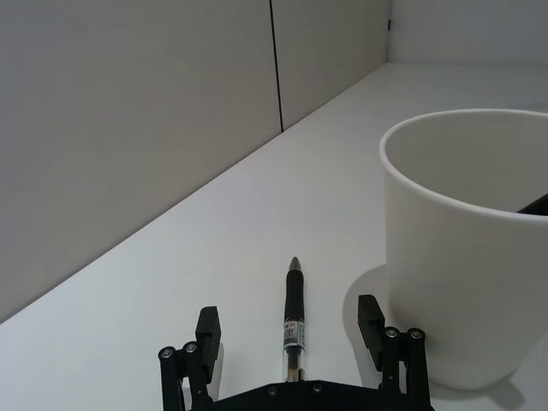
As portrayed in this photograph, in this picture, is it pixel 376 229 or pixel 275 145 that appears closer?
pixel 376 229

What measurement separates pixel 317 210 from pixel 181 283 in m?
0.132

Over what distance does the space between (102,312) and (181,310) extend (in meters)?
0.055

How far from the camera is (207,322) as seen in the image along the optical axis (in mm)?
167

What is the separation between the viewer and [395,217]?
126mm

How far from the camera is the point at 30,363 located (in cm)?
19.9

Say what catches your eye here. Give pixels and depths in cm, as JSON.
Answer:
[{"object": "pen holder", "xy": [463, 266], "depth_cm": 10.7}, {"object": "worktop", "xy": [257, 214], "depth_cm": 30.7}]

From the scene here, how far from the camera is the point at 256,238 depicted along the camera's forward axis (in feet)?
0.918

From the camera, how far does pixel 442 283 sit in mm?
119

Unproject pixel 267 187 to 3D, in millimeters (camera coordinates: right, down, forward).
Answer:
(-8, -13, 344)

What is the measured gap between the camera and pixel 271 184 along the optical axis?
1.142 feet

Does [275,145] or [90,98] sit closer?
[90,98]

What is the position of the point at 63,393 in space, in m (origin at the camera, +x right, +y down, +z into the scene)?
(-0.115, 0.105, 0.181)

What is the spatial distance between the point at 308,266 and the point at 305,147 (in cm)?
20.6

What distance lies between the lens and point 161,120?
29.5 cm

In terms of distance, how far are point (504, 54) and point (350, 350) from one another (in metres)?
0.667

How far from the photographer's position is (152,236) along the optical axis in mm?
293
